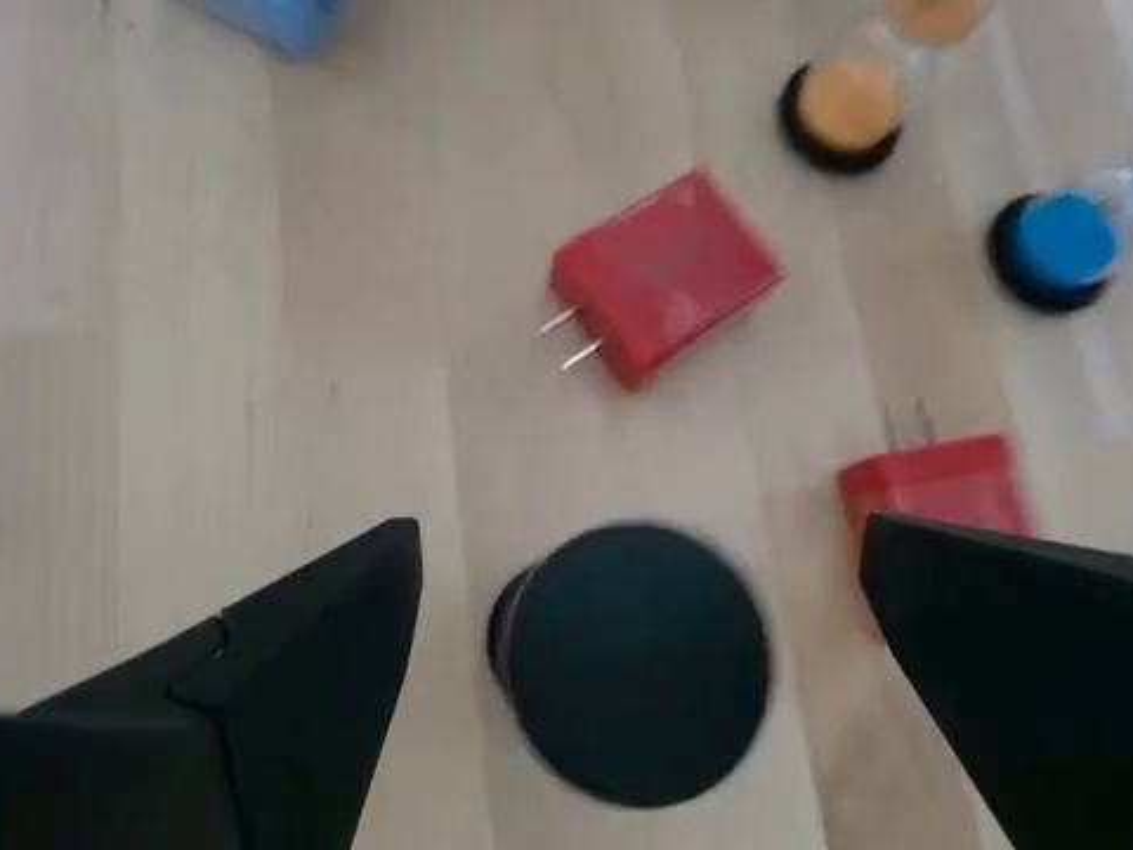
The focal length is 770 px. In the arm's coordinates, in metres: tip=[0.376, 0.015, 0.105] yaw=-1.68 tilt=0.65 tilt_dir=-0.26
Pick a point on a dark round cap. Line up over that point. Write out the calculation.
Dark round cap: pixel (633, 664)
Where the gripper would land: (625, 570)
Error right in the picture ≈ 0.002 m
Error up in the picture ≈ -0.015 m
Picture right, in the arm's axes = (cos(yaw), sin(yaw)) = (cos(-1.68), sin(-1.68)) = (-0.109, -0.994)
Picture up, in the arm's axes = (-sin(yaw), cos(yaw)) = (0.994, -0.109)
Move = error right × picture right + error up × picture up = 0.002 × (-0.109, -0.994) + (-0.015) × (0.994, -0.109) = (-0.015, 0.000) m
New position = tip + move = (0.376, 0.015) + (-0.015, 0.000) = (0.361, 0.015) m
Distance to move = √((-0.015)² + 0.000²) = 0.015 m
Lined up before the move (within 0.02 m)? 0.015 < 0.02, so yes
